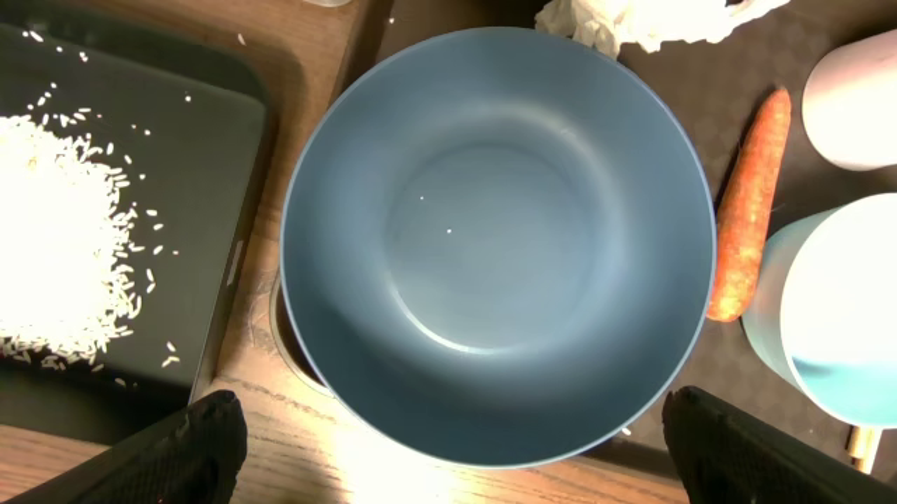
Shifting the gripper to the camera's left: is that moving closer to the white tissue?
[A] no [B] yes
[A] no
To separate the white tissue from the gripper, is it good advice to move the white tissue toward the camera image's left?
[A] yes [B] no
[B] no
